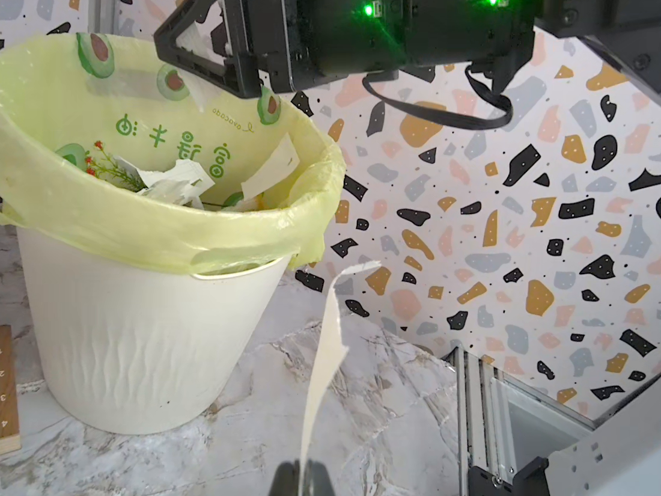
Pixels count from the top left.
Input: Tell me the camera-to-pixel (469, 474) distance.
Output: About 54.4 centimetres
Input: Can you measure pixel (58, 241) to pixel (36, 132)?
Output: About 15.3 centimetres
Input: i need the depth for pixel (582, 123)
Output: About 53.4 centimetres
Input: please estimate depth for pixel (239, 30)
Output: About 20.9 centimetres
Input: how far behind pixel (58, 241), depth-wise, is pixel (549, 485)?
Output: About 16.1 centimetres
